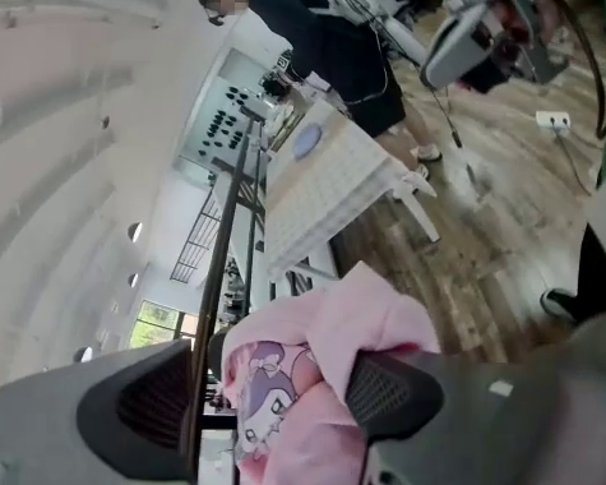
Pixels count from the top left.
How far is the spot at (115, 93) located from the spot at (144, 331) in cm? Just the number.
793
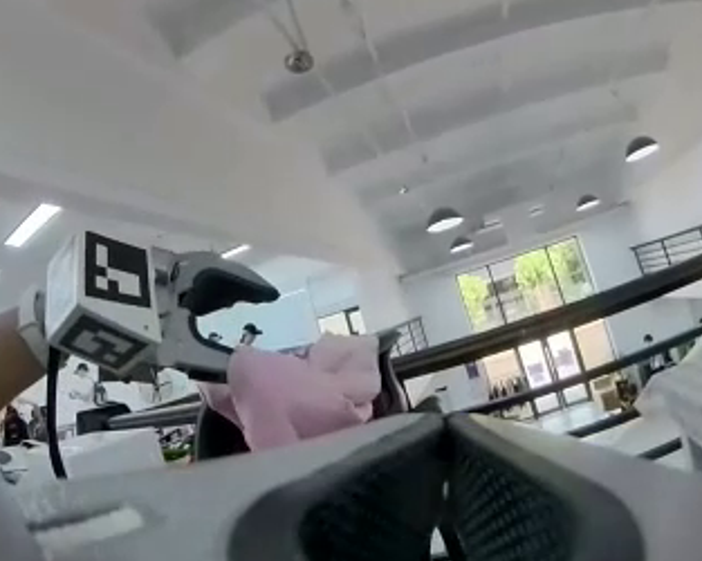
How far is the spot at (308, 95) located from the spot at (281, 57) in cm? Just the number.
71
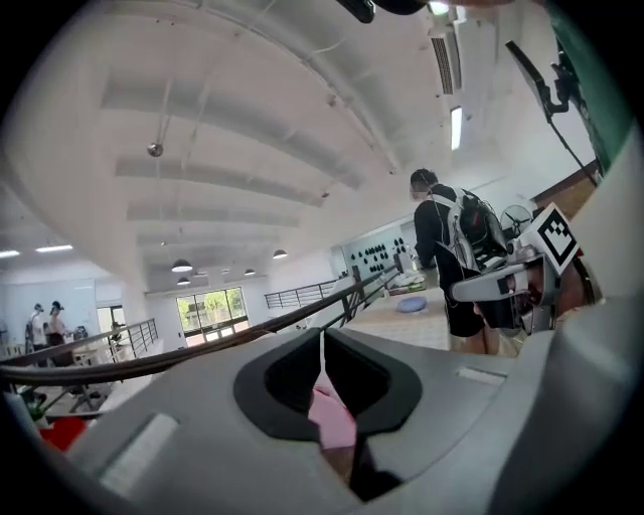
How far is the spot at (263, 288) located from the spot at (266, 214) in cm? Just the number.
436
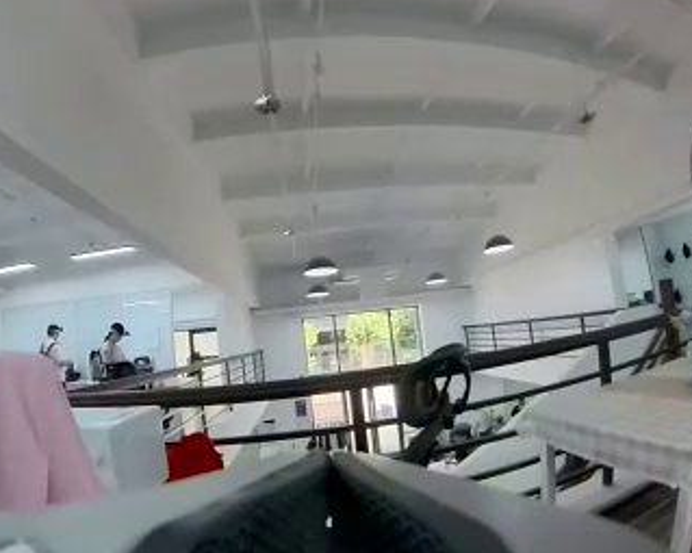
How far is the spot at (235, 226) located from the spot at (61, 274) in cm? Just the number.
375
